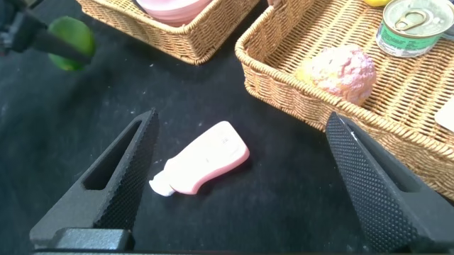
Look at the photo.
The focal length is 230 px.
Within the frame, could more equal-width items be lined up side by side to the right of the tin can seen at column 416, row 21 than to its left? no
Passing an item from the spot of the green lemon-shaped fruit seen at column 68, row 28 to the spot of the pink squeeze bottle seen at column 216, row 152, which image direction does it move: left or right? right
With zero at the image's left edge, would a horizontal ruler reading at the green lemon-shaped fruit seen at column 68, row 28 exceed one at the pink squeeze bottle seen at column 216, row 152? no
